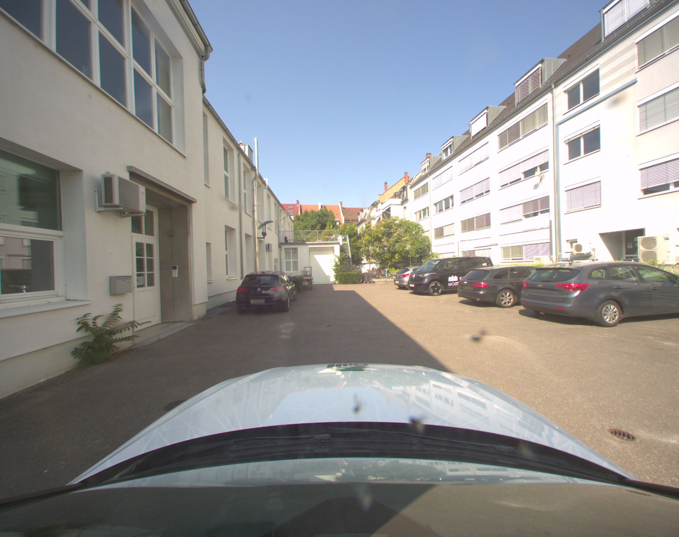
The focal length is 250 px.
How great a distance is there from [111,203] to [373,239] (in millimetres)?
28298

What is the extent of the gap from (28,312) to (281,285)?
565cm

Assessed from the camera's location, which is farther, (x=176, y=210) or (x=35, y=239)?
(x=176, y=210)

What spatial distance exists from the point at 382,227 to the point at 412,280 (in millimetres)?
18578

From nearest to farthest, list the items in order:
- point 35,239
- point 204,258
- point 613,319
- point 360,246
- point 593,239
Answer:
1. point 35,239
2. point 613,319
3. point 204,258
4. point 593,239
5. point 360,246

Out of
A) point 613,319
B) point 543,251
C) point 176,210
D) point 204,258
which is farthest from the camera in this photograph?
point 543,251

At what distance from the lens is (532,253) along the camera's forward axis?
18.3 m

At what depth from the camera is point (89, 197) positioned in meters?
4.19

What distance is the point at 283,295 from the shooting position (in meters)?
8.54

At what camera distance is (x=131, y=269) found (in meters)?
5.03

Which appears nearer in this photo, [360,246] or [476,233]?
[476,233]

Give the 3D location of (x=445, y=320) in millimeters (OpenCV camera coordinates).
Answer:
(2807, 1461, 7019)

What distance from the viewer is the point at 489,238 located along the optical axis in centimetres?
2232

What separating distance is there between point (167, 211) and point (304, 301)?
6.27 metres

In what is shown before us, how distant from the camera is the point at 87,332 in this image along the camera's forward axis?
411 cm

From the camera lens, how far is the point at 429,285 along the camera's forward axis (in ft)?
41.6

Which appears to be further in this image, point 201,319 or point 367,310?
point 367,310

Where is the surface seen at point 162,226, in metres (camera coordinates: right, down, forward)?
(-5.15, -1.15, 7.21)

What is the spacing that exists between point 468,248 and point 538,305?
790 inches

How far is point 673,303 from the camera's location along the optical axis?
20.0ft

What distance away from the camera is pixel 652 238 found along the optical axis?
460 inches

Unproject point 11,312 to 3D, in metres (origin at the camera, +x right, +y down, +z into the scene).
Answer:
(-4.38, 0.59, 3.35)

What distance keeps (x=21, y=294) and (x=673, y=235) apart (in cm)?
2054
